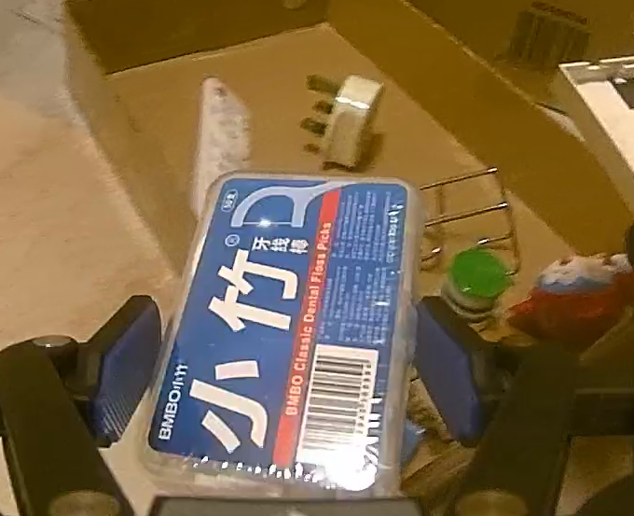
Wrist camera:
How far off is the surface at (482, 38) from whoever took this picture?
Looks like 47.7 centimetres.
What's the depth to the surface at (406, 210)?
It's roughly 15.7 centimetres from the lens.
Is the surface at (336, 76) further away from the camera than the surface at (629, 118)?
Yes
